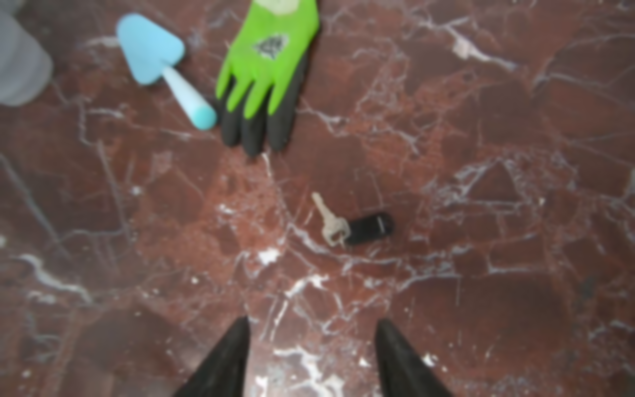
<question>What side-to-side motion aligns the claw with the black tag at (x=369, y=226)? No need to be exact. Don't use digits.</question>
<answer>right by fifty-nine millimetres</answer>
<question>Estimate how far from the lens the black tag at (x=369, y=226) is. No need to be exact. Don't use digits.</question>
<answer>two hundred eleven millimetres</answer>
